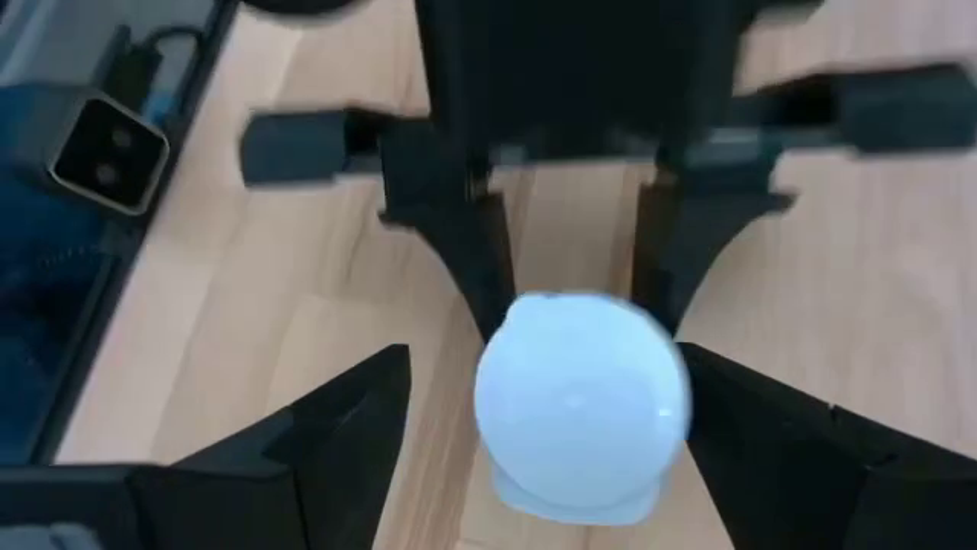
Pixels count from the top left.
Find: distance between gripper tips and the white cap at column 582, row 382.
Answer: about 2.4 centimetres
